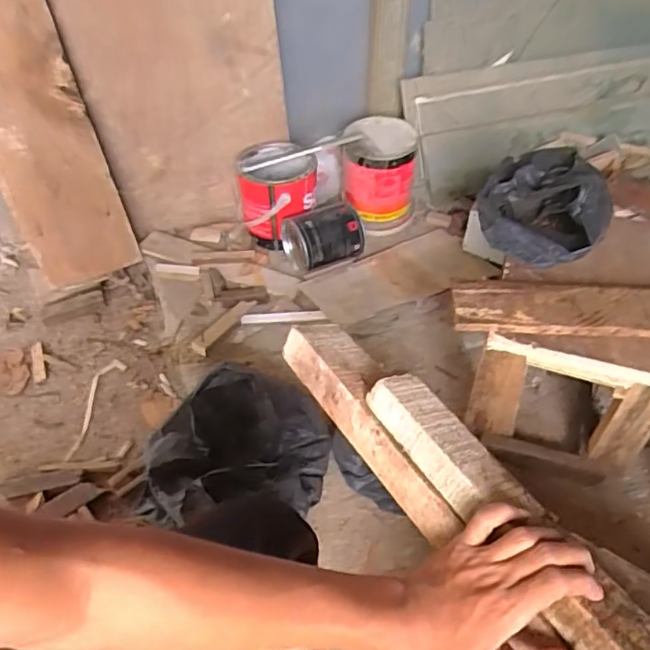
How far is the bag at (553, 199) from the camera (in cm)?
84.3
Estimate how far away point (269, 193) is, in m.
1.097
